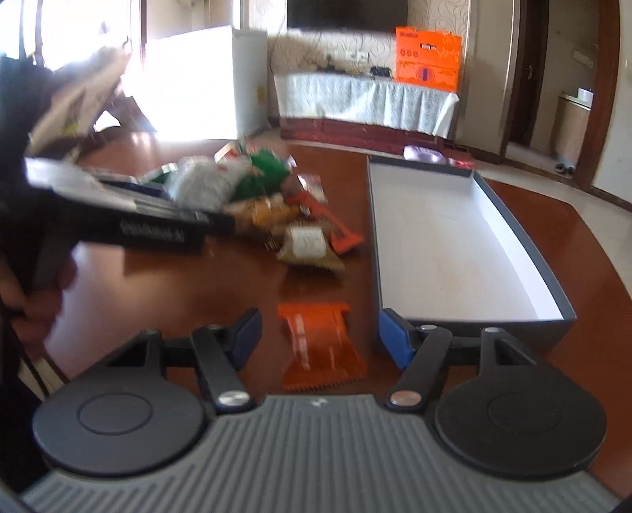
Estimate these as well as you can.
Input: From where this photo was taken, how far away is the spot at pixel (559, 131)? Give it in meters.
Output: The camera is 2.489 meters from the spot at pixel (559, 131).
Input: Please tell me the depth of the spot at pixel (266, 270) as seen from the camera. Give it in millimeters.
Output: 274 millimeters or so.
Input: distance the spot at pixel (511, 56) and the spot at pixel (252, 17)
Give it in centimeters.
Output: Somewhere around 216.7 centimeters.
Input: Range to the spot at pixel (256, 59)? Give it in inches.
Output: It's 76.0 inches away.
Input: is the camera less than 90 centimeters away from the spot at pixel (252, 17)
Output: No
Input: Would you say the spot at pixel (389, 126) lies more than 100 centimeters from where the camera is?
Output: Yes
